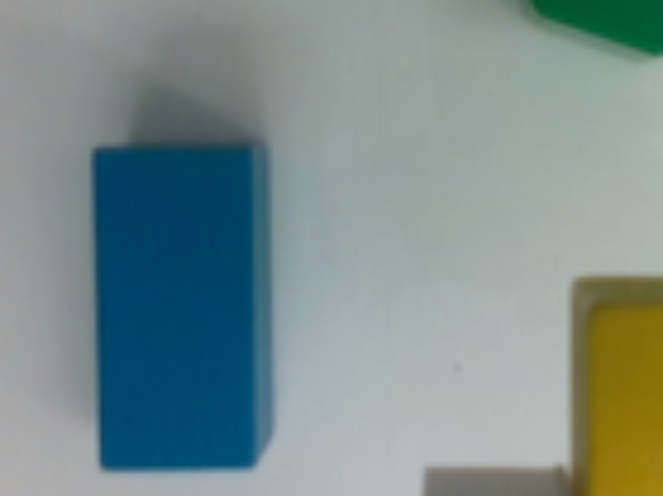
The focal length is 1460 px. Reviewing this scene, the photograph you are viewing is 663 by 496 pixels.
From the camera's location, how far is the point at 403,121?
0.294 m

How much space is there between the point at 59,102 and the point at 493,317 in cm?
9.7

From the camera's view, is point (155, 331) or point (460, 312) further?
point (460, 312)

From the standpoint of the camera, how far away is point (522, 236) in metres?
0.294

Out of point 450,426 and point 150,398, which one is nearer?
point 150,398

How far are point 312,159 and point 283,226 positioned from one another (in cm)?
1.5

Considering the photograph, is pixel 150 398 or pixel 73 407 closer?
pixel 150 398

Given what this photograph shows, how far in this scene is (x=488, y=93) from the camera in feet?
0.955

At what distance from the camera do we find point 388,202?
0.970ft

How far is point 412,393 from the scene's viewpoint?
0.983ft

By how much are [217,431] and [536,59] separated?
0.095m

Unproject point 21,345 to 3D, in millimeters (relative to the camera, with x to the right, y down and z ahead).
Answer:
(-62, 19, 307)

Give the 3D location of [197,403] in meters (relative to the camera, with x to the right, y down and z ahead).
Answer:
(-0.024, 0.028, 0.276)

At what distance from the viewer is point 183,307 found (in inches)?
10.79

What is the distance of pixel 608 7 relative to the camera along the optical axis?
25.8 cm

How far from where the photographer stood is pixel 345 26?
293mm

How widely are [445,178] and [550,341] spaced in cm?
3.9

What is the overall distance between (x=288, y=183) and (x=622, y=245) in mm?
69

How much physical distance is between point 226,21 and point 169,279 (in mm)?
56

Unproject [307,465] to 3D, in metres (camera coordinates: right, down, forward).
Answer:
(-0.004, 0.044, 0.303)

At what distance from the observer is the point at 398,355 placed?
0.981 feet
